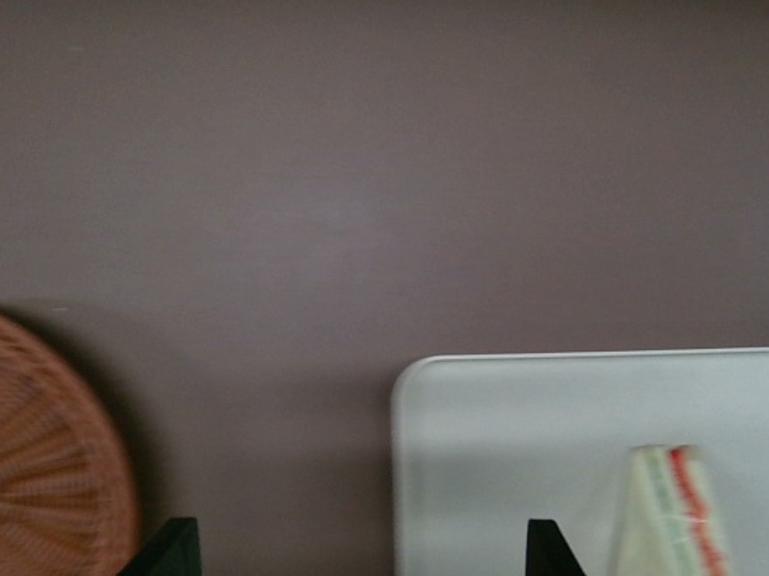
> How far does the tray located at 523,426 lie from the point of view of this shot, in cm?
Estimated at 42.6 cm.
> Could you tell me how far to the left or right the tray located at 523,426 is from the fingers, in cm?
It's 10.0 cm to the right.
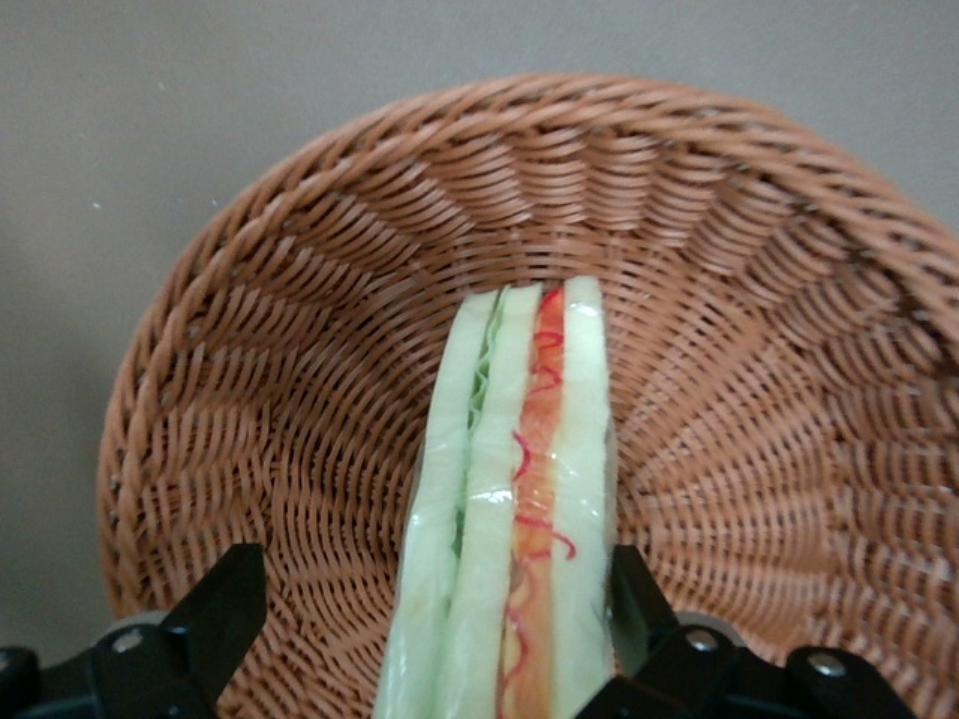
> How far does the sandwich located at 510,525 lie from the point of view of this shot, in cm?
Estimated at 14.5 cm.
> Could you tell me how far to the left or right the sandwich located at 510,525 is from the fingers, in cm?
It's 1.9 cm to the right.
